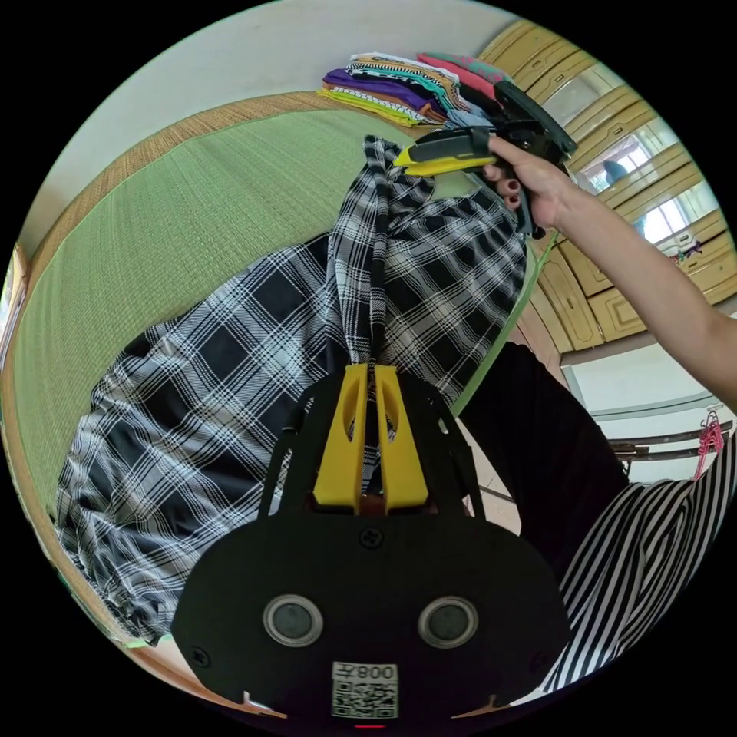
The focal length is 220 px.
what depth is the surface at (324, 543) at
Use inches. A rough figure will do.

The camera is 2 inches from the surface at (324, 543).

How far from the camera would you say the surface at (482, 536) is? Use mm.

The camera is 45 millimeters from the surface at (482, 536).

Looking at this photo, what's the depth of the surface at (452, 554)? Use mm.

Its depth is about 42 millimeters.

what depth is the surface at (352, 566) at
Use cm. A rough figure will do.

4 centimeters, roughly.

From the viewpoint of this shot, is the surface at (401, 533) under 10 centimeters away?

yes

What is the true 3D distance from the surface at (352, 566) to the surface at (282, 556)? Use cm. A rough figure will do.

Roughly 2 centimeters in a straight line.

